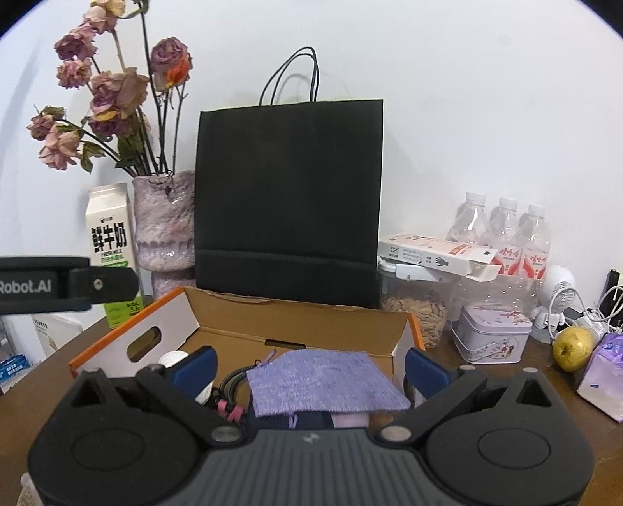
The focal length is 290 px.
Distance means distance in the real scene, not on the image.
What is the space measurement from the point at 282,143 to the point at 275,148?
0.034 ft

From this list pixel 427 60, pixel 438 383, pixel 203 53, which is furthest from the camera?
pixel 203 53

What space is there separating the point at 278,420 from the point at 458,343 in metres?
0.30

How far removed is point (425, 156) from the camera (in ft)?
1.30

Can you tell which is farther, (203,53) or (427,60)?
(203,53)

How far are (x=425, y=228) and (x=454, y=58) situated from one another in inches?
12.08

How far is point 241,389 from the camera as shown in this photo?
30.0cm

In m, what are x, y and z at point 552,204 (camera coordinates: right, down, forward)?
(0.429, -0.137, 0.371)

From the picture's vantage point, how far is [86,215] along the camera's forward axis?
1.090ft

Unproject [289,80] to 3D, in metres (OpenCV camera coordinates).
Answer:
(-0.038, -0.326, 0.388)

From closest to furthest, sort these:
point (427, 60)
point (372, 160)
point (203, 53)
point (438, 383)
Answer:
1. point (438, 383)
2. point (372, 160)
3. point (427, 60)
4. point (203, 53)

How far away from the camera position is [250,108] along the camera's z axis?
32.3 centimetres

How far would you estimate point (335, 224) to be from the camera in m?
0.34

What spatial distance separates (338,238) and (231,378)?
0.673ft

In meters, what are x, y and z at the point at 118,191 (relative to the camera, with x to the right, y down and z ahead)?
(-0.310, -0.143, 0.372)

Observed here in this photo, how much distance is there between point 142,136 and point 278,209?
0.787ft

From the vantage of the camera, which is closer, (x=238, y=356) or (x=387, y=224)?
(x=238, y=356)

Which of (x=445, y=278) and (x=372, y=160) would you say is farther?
(x=445, y=278)

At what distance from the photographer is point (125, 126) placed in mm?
278

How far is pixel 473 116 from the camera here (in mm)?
356

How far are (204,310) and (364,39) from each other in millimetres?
504

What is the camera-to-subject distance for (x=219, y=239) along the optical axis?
382 mm

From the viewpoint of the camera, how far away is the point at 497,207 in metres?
0.40
